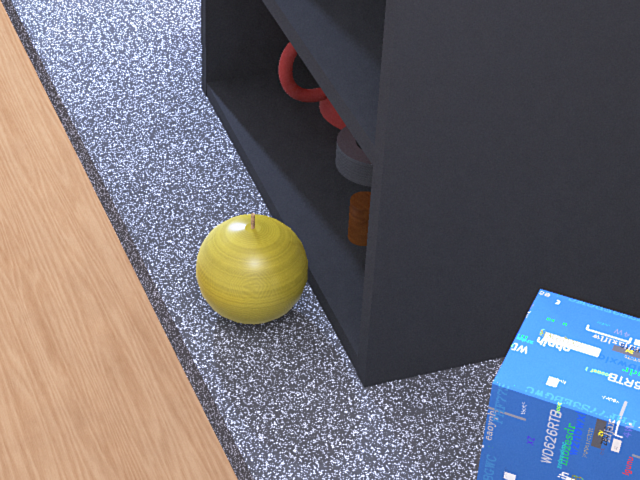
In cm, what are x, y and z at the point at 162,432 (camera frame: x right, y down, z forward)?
(-22.7, 27.7, 198.6)

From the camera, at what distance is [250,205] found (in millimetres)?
965

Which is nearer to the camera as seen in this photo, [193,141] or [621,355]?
[621,355]

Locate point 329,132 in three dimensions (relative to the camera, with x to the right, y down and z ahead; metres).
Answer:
(0.007, -0.079, 1.020)

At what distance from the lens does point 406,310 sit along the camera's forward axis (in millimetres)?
796

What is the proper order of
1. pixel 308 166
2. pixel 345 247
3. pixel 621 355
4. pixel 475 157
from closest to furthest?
pixel 621 355
pixel 475 157
pixel 345 247
pixel 308 166

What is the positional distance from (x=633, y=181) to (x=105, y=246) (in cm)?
162.2

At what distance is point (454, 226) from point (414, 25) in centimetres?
13.6

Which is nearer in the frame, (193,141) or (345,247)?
(345,247)

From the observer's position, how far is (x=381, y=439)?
78.9cm

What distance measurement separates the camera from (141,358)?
210.8 cm

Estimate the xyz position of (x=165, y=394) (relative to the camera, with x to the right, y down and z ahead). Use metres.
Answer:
(-0.229, 0.229, 2.048)

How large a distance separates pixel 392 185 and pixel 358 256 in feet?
0.564

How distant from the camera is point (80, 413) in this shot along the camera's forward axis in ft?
6.592

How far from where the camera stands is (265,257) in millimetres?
825

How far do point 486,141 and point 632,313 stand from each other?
0.193 m

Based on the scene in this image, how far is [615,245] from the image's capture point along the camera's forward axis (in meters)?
0.824

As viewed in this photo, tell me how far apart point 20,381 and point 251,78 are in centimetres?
110.8

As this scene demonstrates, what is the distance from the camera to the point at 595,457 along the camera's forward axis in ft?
1.811

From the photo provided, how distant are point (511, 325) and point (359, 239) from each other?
5.03 inches

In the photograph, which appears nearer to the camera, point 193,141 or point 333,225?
point 333,225

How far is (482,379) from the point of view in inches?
32.80

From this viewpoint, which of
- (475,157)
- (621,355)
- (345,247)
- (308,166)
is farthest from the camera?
(308,166)
